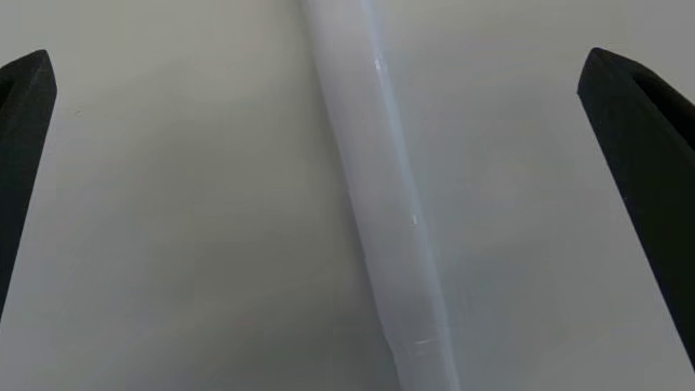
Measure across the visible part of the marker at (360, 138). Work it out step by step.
Real size ≈ 1.6 cm
Opposite edges: (338, 144), (401, 129)
Size in pixels = sqrt((401 - 338)^2 + (144 - 129)^2) = 65 px
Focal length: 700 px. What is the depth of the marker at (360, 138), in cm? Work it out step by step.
Depth = focal length * real size / size in pixels = 700 * 1.6 / 65 = 17.2 cm
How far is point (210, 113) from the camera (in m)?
0.177
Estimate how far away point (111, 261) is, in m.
0.181
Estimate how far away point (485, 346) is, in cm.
17.7
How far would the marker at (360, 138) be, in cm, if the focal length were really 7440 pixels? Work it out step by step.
Depth = focal length * real size / size in pixels = 7440 * 1.6 / 65 = 183.1 cm
